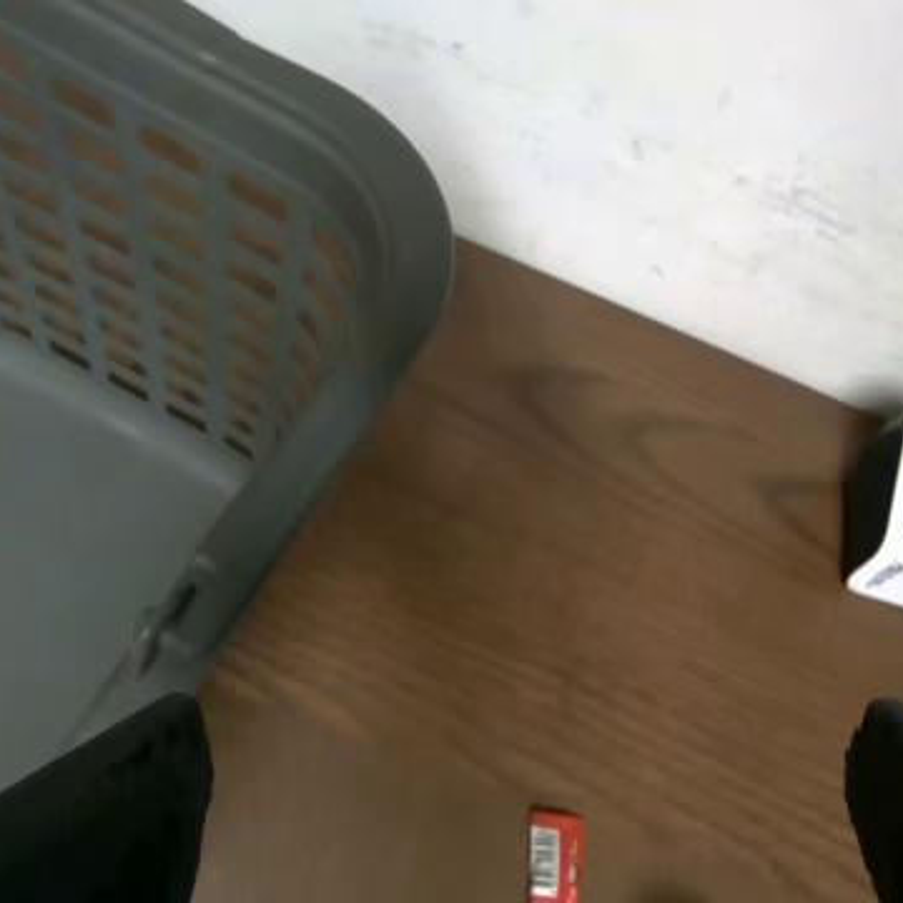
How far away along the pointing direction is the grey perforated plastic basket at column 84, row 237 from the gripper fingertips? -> Approximately 0.309 m.
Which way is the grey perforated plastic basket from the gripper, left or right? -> Left.
